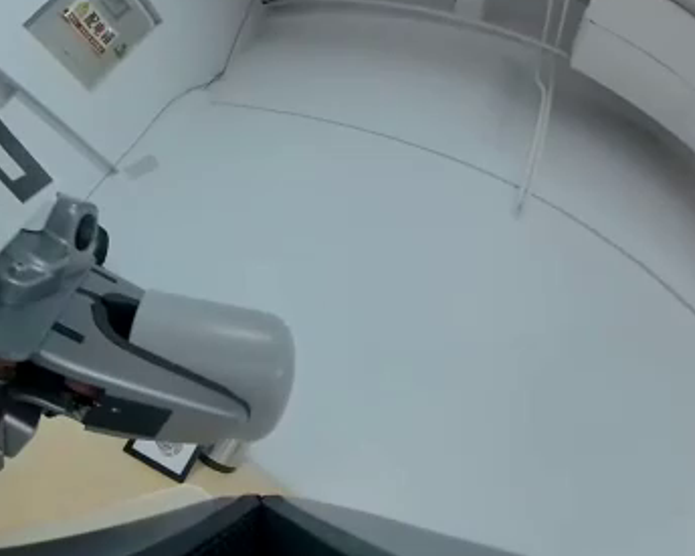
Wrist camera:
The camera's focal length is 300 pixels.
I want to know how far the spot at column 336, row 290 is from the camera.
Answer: About 1.11 m.
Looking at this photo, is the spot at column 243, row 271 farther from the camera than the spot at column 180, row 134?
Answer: No.
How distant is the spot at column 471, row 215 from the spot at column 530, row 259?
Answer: About 0.26 m.
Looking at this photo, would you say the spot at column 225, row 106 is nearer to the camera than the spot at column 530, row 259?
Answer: No.
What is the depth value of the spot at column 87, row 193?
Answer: About 1.25 m.
